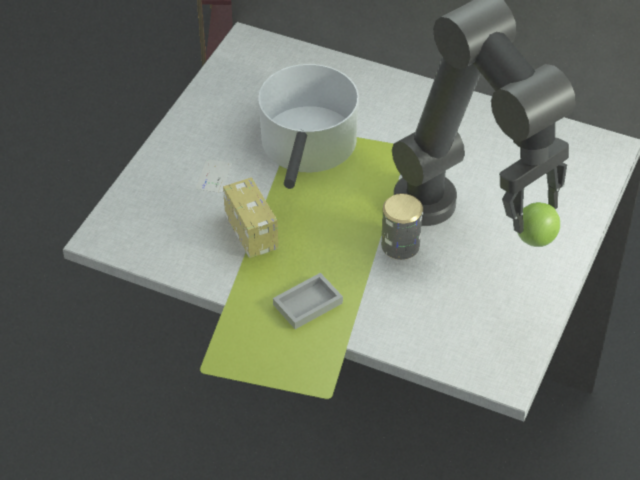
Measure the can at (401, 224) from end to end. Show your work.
Physical size ≈ 12.5 cm
Edges: (399, 259), (403, 194)
Size in the image = √((403 − 399)² + (259 − 194)²) = 65 px
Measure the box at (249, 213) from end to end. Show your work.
Physical size ≈ 14.8 cm
Edges: (232, 183), (270, 250)
Size in the image = √((270 − 232)² + (250 − 183)²) = 77 px
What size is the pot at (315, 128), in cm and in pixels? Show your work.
Physical size ≈ 22.9 cm
Edges: (285, 68), (334, 166)
Size in the image = √((334 − 285)² + (166 − 68)²) = 110 px
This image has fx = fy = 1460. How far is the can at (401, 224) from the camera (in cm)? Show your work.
Distance from the camera = focal length × physical size ÷ size in the image = 1460 × 12.5 ÷ 65 = 280.8 cm
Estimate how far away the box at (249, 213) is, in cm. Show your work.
Distance from the camera = focal length × physical size ÷ size in the image = 1460 × 14.8 ÷ 77 = 280.6 cm
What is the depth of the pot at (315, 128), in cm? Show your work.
Distance from the camera = focal length × physical size ÷ size in the image = 1460 × 22.9 ÷ 110 = 303.9 cm
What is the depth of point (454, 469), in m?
3.48
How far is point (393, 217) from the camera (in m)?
2.69
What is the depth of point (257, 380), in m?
2.58
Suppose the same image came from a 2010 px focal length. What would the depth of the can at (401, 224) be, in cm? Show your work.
Distance from the camera = focal length × physical size ÷ size in the image = 2010 × 12.5 ÷ 65 = 386.5 cm
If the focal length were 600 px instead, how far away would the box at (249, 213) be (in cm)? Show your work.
Distance from the camera = focal length × physical size ÷ size in the image = 600 × 14.8 ÷ 77 = 115.3 cm
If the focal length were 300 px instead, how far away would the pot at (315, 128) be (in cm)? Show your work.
Distance from the camera = focal length × physical size ÷ size in the image = 300 × 22.9 ÷ 110 = 62.5 cm
